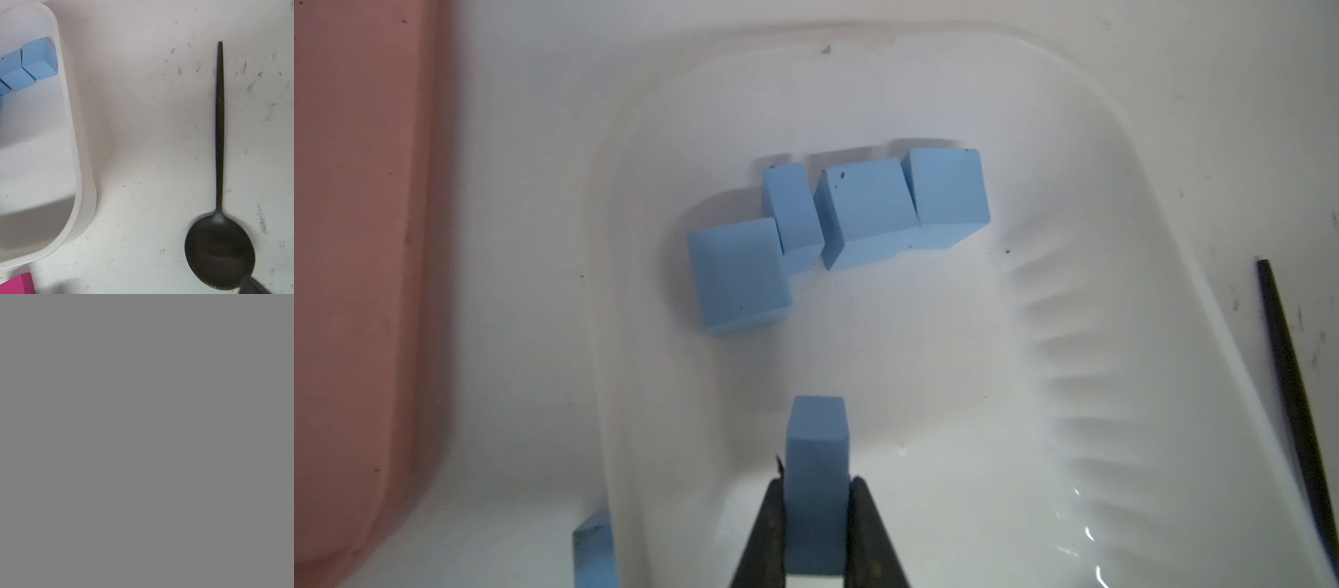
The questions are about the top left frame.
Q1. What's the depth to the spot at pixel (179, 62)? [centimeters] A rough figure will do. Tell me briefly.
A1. 29 cm, roughly.

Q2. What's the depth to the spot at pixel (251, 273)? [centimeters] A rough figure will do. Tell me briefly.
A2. It's about 21 cm away.

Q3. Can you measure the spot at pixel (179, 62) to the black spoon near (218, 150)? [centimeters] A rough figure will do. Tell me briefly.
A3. My estimate is 10 cm.

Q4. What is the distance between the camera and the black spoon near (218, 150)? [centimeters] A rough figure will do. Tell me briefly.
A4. Depth: 25 cm.

